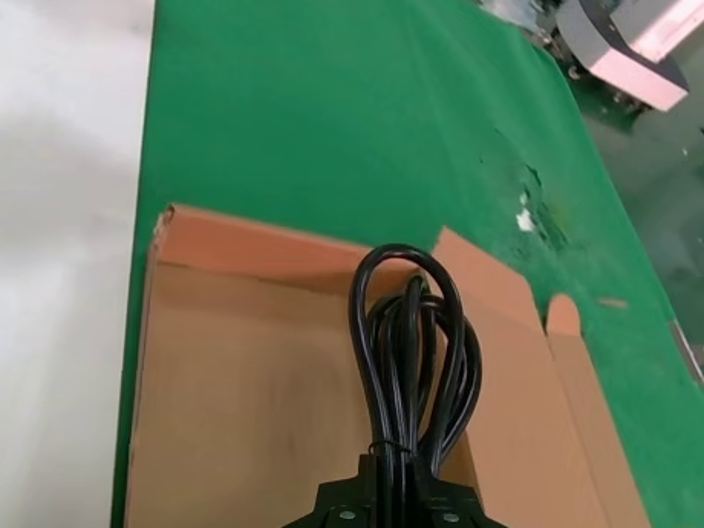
**Question:** Need depth of the point at [222, 325] from the camera. Round it.
**Answer:** 37 centimeters

**Question:** Depth to the point at [290, 467], please. Round it.
**Answer:** 35 centimeters

**Question:** Find the depth of the point at [484, 49]. Round it.
**Answer:** 81 centimeters

**Question:** How far does the camera sit from the point at [441, 147]? Round it.
**Answer:** 62 centimeters

**Question:** In three-dimensional space, how far apart are the point at [600, 78] and the point at [222, 325]? Round it.
**Answer:** 296 centimeters

**Question:** camera to the point at [300, 110] distance pls
Round it.
**Answer:** 53 centimeters

